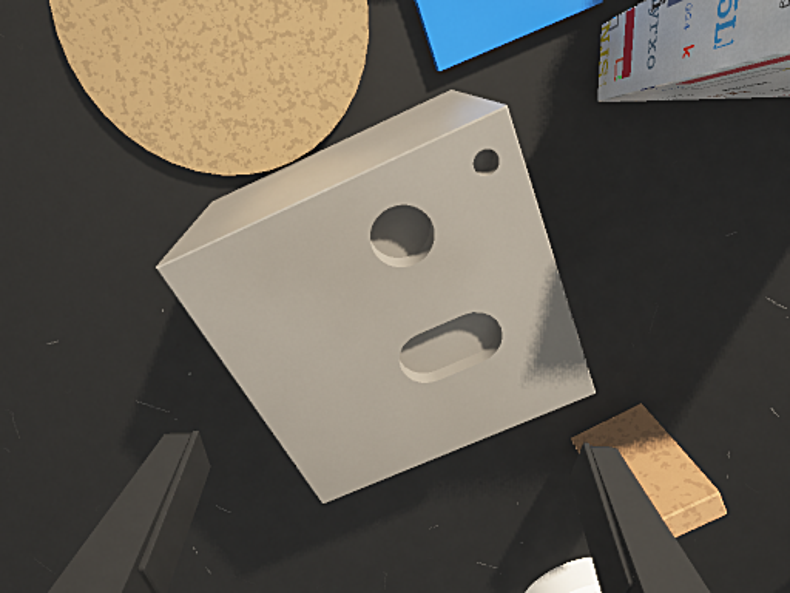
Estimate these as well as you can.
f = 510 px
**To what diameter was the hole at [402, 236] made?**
2 centimeters.

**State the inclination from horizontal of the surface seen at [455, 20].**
0 degrees.

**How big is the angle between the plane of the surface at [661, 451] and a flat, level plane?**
90 degrees.

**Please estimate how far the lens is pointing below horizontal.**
64 degrees.

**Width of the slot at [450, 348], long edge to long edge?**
2 centimeters.

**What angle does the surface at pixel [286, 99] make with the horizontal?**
0 degrees.

